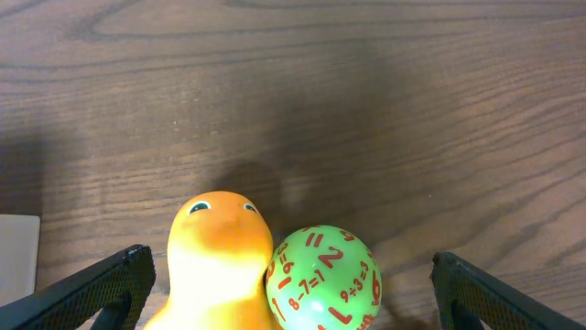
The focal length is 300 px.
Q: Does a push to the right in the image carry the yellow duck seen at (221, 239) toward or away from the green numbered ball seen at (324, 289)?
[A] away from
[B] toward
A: B
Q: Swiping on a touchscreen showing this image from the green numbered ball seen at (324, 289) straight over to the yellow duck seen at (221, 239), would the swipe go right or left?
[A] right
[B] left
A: B
